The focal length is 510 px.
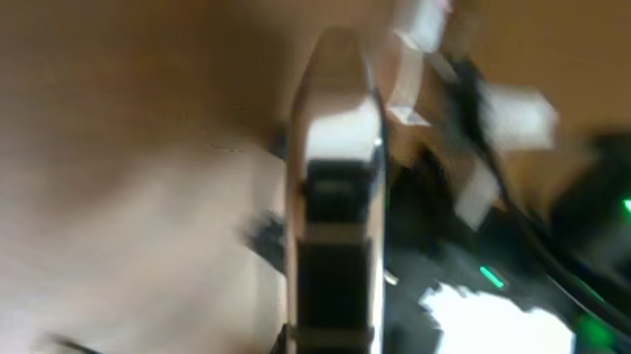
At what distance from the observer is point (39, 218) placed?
19.0 centimetres

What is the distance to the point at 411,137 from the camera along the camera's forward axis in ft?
0.99

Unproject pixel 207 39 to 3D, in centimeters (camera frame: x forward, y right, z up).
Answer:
(24.6, -5.2, 6.7)

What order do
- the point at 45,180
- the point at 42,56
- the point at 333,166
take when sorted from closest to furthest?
the point at 333,166 → the point at 42,56 → the point at 45,180

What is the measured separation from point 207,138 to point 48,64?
11.7cm

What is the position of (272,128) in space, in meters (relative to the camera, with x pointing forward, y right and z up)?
(0.360, -0.030, 0.035)

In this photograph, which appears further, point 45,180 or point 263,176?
point 263,176

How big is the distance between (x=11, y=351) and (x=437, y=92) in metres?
0.21

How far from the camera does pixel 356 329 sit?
6.7 centimetres

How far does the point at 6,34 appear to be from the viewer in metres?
0.15

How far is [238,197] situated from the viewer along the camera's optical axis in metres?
0.35

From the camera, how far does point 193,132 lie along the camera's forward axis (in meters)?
0.27

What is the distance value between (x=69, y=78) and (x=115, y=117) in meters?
0.03

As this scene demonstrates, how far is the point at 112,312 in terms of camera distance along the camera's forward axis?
25.7 centimetres

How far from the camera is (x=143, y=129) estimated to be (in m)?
0.23

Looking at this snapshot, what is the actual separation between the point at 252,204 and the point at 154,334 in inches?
4.44

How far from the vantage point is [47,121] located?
17.7 cm

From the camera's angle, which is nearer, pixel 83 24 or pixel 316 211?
pixel 316 211

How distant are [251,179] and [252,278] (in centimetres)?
11.8

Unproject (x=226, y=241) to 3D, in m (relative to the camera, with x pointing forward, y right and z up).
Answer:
(0.355, -0.061, -0.045)

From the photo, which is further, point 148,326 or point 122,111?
point 148,326

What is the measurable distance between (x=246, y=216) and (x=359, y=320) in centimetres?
31.1

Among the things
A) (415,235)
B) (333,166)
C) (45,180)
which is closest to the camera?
(333,166)
